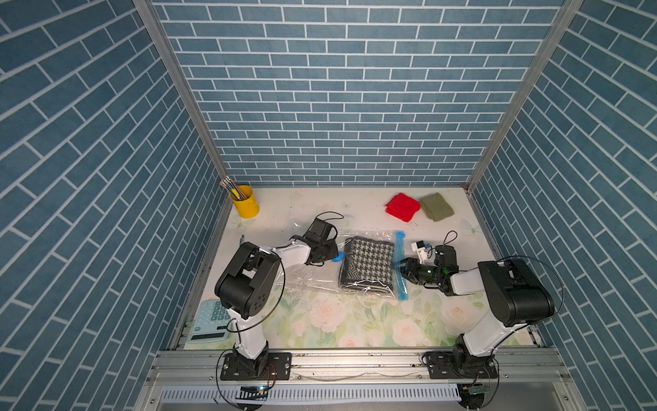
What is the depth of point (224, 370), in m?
0.738
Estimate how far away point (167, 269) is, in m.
0.810
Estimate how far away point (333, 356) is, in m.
0.783
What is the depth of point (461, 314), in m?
0.857
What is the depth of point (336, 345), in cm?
78.9
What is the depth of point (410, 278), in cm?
86.0
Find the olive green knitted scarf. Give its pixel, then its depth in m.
(435, 206), 1.101 m
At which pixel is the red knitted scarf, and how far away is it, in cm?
(403, 207), 110.1 cm
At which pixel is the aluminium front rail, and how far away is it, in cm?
(541, 381), 75.4 cm
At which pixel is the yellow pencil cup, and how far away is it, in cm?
(248, 208), 105.5 cm
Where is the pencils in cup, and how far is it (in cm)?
(228, 183), 102.1 cm
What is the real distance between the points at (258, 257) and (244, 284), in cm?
6.5
